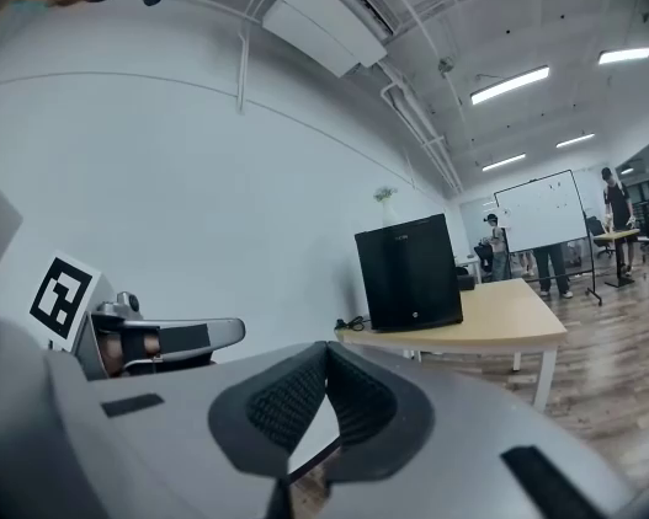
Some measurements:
Along the viewing direction, how far away is pixel (155, 251)?
(a) 379 cm
(b) 103 cm
(c) 53 cm
(d) 197 cm
(c) 53 cm
Is the distance from the camera to pixel (193, 365) greater than the distance to pixel (448, 328)?
(a) Yes
(b) No
(b) No
Is pixel (350, 239) located more distant from the camera compared to pixel (452, 298)?
(a) No
(b) Yes
(b) Yes
Quick one: depth of pixel (372, 112)?
(a) 118 cm
(b) 60 cm
(c) 232 cm
(d) 30 cm
(c) 232 cm
